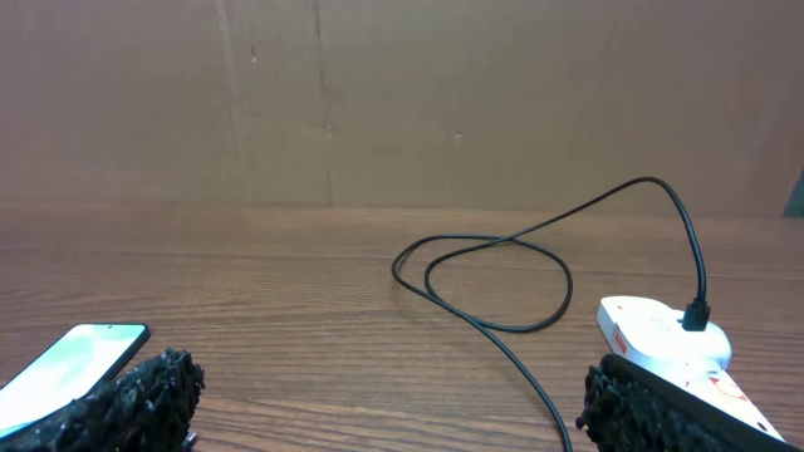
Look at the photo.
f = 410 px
The side offset from the fingertips to the phone @ (93, 350) works out to 26.8 centimetres left.
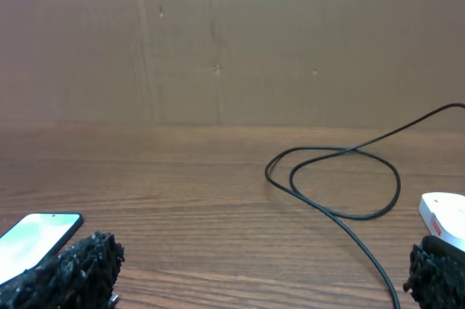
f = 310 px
The side offset from the fingertips to the phone @ (39, 235) works out to 26.8 centimetres left.
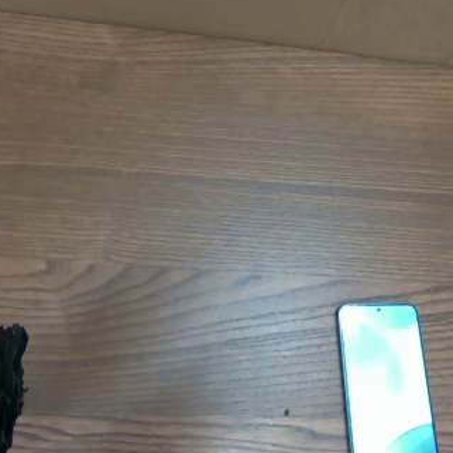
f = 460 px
The side offset from the fingertips to the phone @ (383, 354) works out to 11.6 centimetres right.
